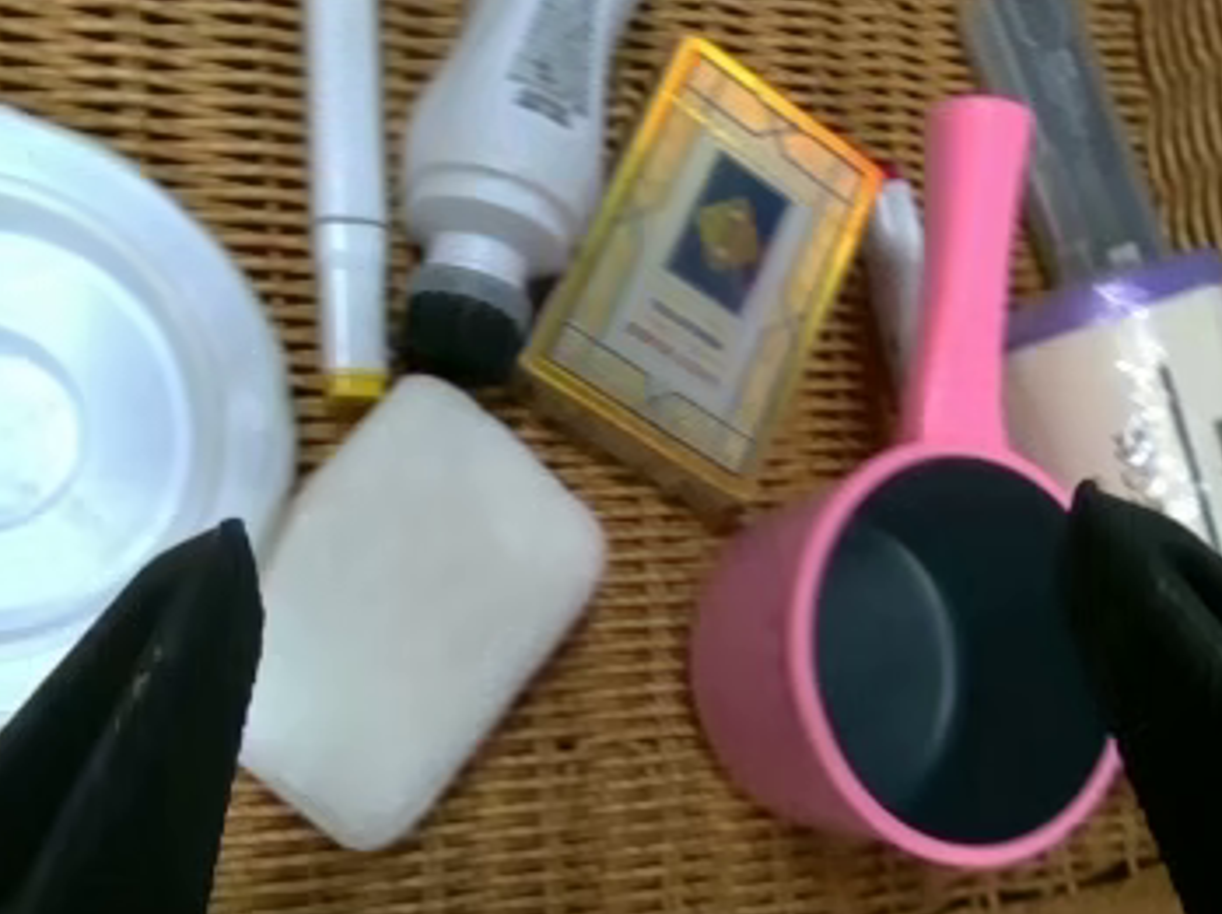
If a person has spotted the pink mug, is looking rightward in the picture the right advice for finding the white soap bar?
=> no
In the camera's view, which way would the white soap bar need to slide to line up with the pink mug: right or left?
=> right
